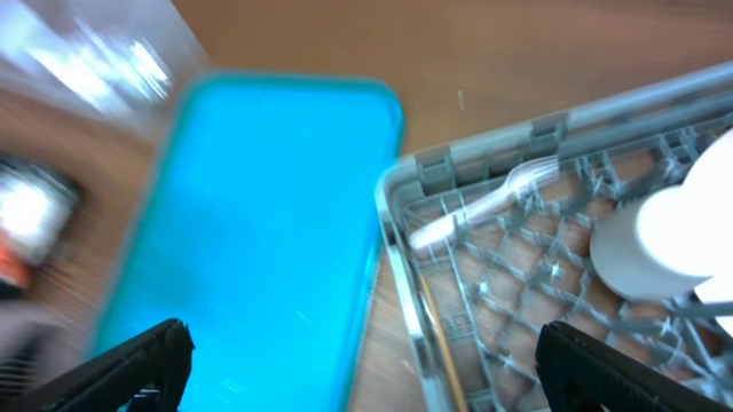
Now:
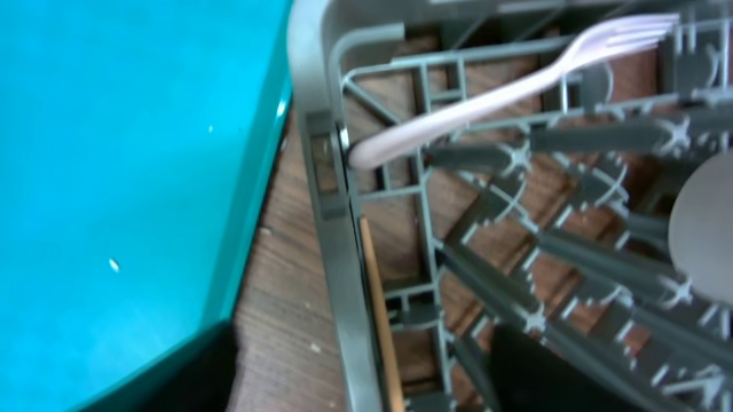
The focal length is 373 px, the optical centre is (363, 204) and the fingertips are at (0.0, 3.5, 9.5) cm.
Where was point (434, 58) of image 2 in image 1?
[446, 193]
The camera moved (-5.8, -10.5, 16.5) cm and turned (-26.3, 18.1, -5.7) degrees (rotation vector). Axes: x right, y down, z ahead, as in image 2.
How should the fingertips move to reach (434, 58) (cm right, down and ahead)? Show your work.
Same point in image 1: (446, 193)
Lens distortion: small
Without the rotation = (446, 193) rotated by (26.3, -18.1, 5.7) degrees = (338, 10)
Parallax in x = 338 - 434 = -96 px
Pixels from centre = 338 - 363 = -25 px
Depth = (focal length × move right - pixels from centre × move ahead) / parallax = (373 × (-5.8) - (-25) × 16.5) / (-96) = (-2163.4 - (-412.5)) / (-96) = -1750.9 / (-96) = 18.2 cm
Right of the camera = (x - centre x) × depth / focal length = (434 - 363) × 18.2 / 373 = 3.5 cm
Down from the camera = (y - centre y) × depth / focal length = (58 - 204) × 18.2 / 373 = -7.1 cm
From the fingertips = (right, down, depth) - fingertips = (3.5, -7.1, 18.2) - (0.0, 3.5, 9.5) = (3.5, -10.6, 8.7) cm
Is that point where the fingertips would close? no
